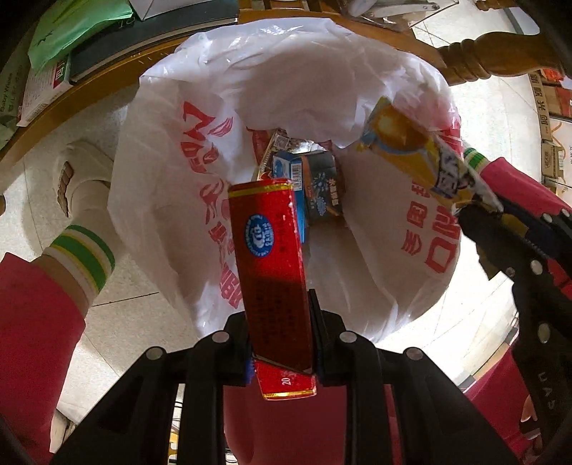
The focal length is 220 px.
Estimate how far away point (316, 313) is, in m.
0.091
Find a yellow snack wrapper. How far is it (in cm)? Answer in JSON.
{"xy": [390, 134], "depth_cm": 7.4}
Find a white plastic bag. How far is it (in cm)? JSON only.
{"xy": [310, 78], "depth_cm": 12.0}
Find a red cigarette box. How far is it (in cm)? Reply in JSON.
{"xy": [263, 207], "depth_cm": 7.0}
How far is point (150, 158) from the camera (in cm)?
8.7
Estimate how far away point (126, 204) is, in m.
0.083
